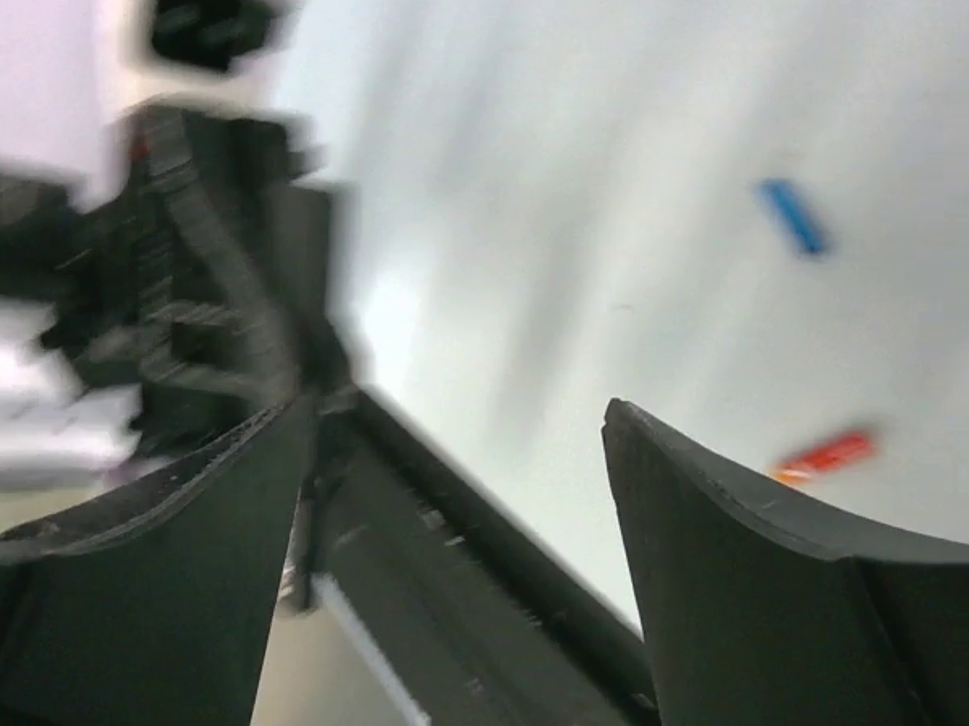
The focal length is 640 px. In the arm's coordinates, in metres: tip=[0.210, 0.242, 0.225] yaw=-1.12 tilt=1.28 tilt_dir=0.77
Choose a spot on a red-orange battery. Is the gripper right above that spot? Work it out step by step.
Red-orange battery: pixel (856, 447)
Going straight down, the gripper lands at: (782, 454)
Offset right in the image ≈ 0.031 m
Offset up in the image ≈ 0.000 m
Image right, in the arm's axes = (cos(yaw), sin(yaw)) = (cos(-1.12), sin(-1.12)) = (0.436, -0.900)
Image up, in the arm's axes = (-sin(yaw), cos(yaw)) = (0.900, 0.436)
Move = offset right × image right + offset up × image up = 0.031 × (0.436, -0.900) + 0.000 × (0.900, 0.436) = (0.014, -0.028) m
New position = tip + move = (0.210, 0.242) + (0.014, -0.028) = (0.224, 0.214) m
Distance to move = √(0.014² + (-0.028)²) = 0.031 m
Lined up (within 0.02 m)? 0.031 ≥ 0.02, so no
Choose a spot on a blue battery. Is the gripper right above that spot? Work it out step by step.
Blue battery: pixel (783, 196)
Going straight down, the gripper lands at: (782, 454)
Offset right in the image ≈ 0.020 m
Offset up in the image ≈ 0.115 m
Image right, in the arm's axes = (cos(yaw), sin(yaw)) = (cos(-1.12), sin(-1.12)) = (0.436, -0.900)
Image up, in the arm's axes = (-sin(yaw), cos(yaw)) = (0.900, 0.436)
Move = offset right × image right + offset up × image up = 0.020 × (0.436, -0.900) + 0.115 × (0.900, 0.436) = (0.112, 0.032) m
New position = tip + move = (0.210, 0.242) + (0.112, 0.032) = (0.322, 0.274) m
Distance to move = √(0.112² + 0.032²) = 0.116 m
Lined up (within 0.02 m)? 0.116 ≥ 0.02, so no
